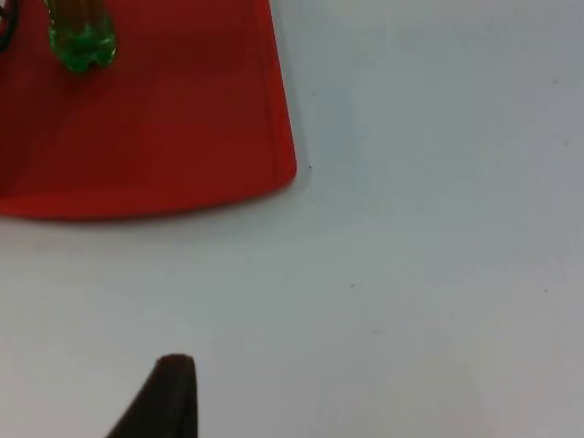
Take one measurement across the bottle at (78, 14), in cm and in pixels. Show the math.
Real span ≈ 4.9 cm
Opposite edges: (50, 21), (106, 9)
Span in pixels = √((106 − 50)² + (21 − 9)²) = 57 px
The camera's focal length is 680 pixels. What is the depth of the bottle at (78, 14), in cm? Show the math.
Depth = focal length × real span / span in pixels = 680 × 4.9 / 57 = 58.5 cm
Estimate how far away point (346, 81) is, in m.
0.593
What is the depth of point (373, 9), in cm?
66.0
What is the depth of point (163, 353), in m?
0.429
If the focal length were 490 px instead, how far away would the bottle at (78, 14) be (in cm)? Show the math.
Depth = focal length × real span / span in pixels = 490 × 4.9 / 57 = 42.1 cm
